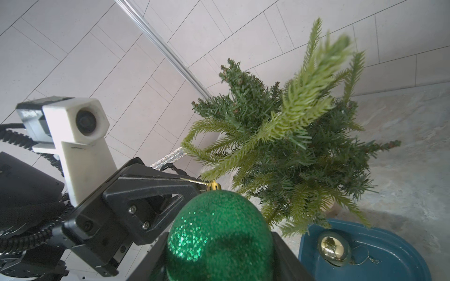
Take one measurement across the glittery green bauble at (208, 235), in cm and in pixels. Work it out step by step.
True span ≈ 5.6 cm
Opposite edges: (169, 235), (271, 235)
Apparent span = 271 - 169 = 102 px
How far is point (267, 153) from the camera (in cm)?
18.2
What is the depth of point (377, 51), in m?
0.389
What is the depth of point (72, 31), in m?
0.565
